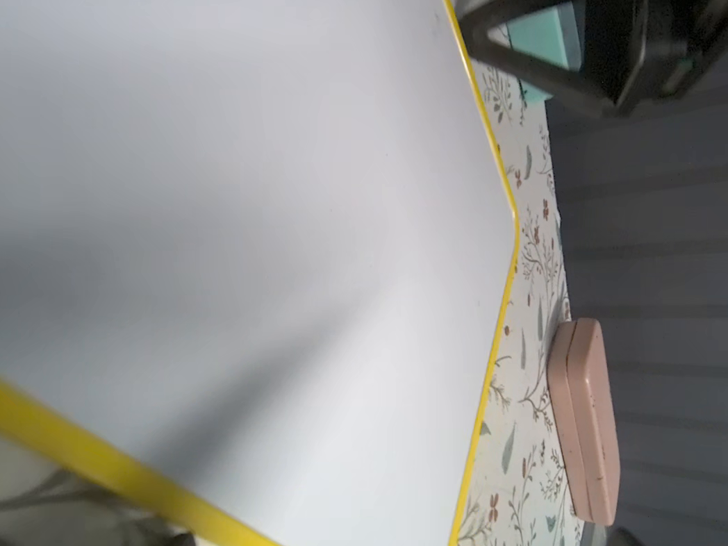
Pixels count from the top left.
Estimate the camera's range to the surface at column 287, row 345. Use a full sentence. The surface at column 287, row 345 appears at a camera distance of 12.3 centimeters.
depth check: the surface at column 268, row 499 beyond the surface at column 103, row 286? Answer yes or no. yes
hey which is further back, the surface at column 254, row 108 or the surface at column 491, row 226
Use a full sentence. For the surface at column 254, row 108 versus the surface at column 491, row 226, the deeper object is the surface at column 491, row 226.
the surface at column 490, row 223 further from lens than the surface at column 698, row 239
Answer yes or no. no
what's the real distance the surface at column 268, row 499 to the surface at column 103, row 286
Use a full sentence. In the real scene, the surface at column 268, row 499 and the surface at column 103, row 286 are separated by 6.2 centimeters, point to point.
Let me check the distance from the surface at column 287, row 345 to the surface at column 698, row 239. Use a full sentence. A straight line from the surface at column 287, row 345 to the surface at column 698, row 239 would be 40.5 centimeters long.
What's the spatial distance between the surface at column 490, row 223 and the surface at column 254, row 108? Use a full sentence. Measured point to point, the surface at column 490, row 223 and the surface at column 254, row 108 are 16.6 centimeters apart.
